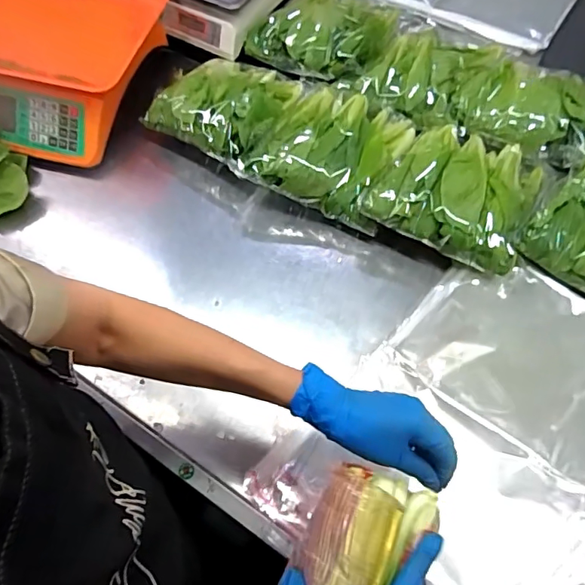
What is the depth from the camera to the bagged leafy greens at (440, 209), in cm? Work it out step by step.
Opposite edges: (362, 195), (515, 262)
Real size across the view ≈ 21.5 cm
Size in the image = √((515 − 362)² + (262 − 195)²) = 167 px
Focal length ≈ 500 px
Depth = focal length × real size / size in the image = 500 × 21.5 / 167 = 64.4 cm
